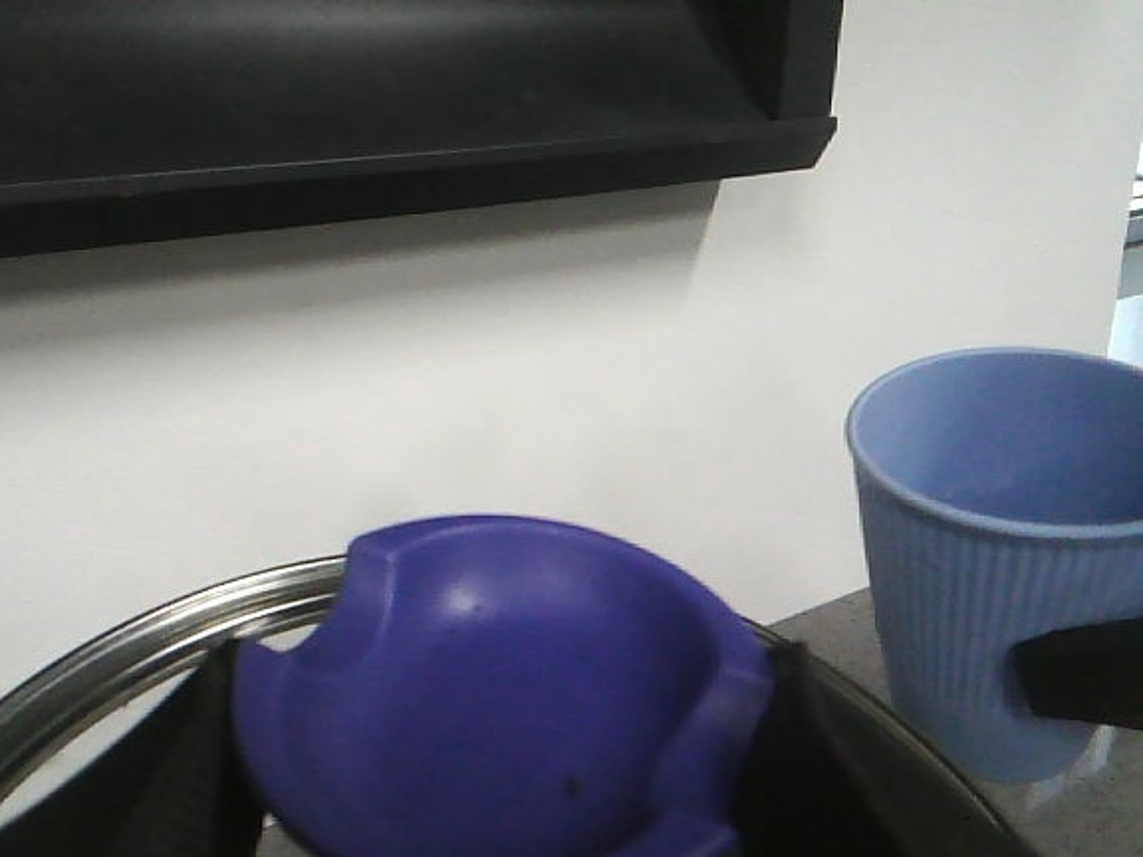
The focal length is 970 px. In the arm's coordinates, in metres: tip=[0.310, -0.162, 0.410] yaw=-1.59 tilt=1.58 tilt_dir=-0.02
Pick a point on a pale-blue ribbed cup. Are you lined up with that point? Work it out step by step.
Pale-blue ribbed cup: at (1001, 455)
Going straight down, the gripper lands at: (510, 747)
Error right in the image ≈ 0.143 m
Error up in the image ≈ 0.167 m
Image right, in the arm's axes = (cos(yaw), sin(yaw)) = (cos(-1.59), sin(-1.59)) = (-0.019, -1.000)
Image up, in the arm's axes = (-sin(yaw), cos(yaw)) = (1.000, -0.019)
Move = error right × image right + error up × image up = 0.143 × (-0.019, -1.000) + 0.167 × (1.000, -0.019) = (0.164, -0.146) m
New position = tip + move = (0.310, -0.162) + (0.164, -0.146) = (0.474, -0.308) m
Length of the move = √(0.164² + (-0.146)²) = 0.220 m
Lined up (within 0.02 m)? 0.220 ≥ 0.02, so no
